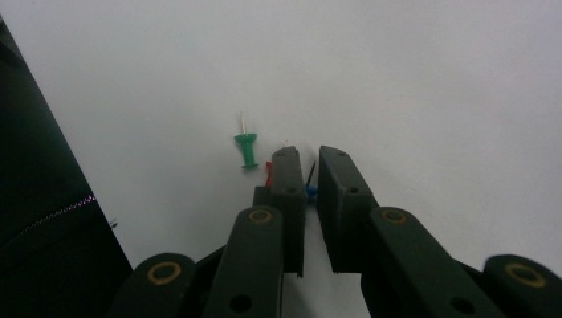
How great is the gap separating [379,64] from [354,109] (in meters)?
0.022

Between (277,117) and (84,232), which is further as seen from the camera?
(84,232)

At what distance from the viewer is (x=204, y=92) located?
0.401 ft

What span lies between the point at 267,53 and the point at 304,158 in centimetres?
4.9

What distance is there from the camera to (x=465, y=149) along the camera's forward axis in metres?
0.110

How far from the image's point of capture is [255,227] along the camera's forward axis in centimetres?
6.8

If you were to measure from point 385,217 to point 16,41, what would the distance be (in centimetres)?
17.6

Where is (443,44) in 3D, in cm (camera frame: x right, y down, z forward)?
(6.7, -4.7, 11.7)

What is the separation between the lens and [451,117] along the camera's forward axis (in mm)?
112

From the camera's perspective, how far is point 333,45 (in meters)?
0.121

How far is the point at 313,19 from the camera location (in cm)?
12.3

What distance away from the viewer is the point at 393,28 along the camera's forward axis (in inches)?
4.72

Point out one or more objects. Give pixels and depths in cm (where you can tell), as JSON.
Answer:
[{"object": "red push pin", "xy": [268, 180]}, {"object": "green push pin", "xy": [245, 150], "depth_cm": 11.1}, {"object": "blue push pin", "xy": [309, 191]}]

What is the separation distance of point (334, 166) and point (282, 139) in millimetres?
36

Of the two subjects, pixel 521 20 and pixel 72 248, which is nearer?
pixel 521 20

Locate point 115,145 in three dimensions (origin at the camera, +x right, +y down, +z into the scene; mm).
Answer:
(-70, -6, 122)

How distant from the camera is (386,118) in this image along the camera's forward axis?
11.4cm
